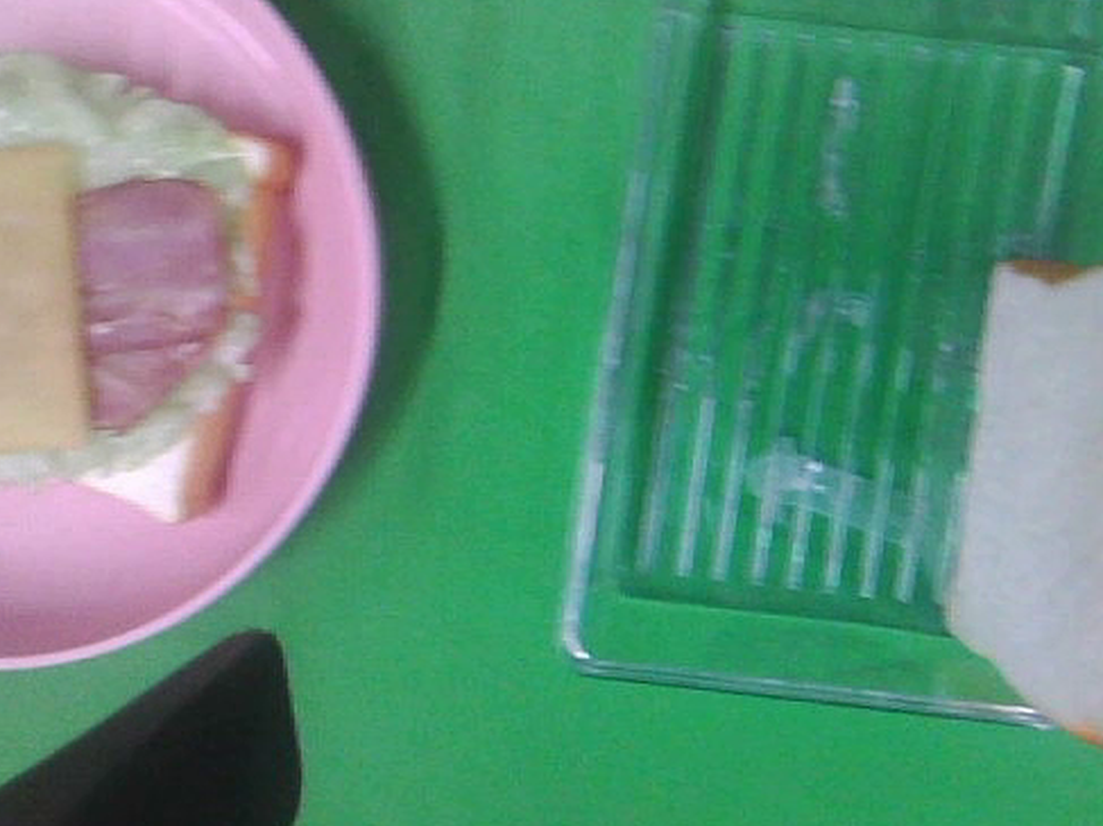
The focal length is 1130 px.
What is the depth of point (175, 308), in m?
0.300
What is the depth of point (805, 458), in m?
0.333
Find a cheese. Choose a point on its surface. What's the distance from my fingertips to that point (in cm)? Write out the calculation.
Where the fingertips would meet: pixel (708, 695), depth ≈ 12.0 cm
Cheese: pixel (35, 367), depth ≈ 29.8 cm
Forward = object depth - fingertip depth = 29.8 - 12.0 = 17.8 cm
Right of the fingertips ≈ -17.5 cm
Down from the fingertips ≈ -4.0 cm
Total distance = sqrt(forward^2 + right^2 + down^2) = sqrt(17.8^2 + (-17.5)^2 + (-4.0)^2) = 25.3 cm
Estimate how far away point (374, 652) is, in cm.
34.0
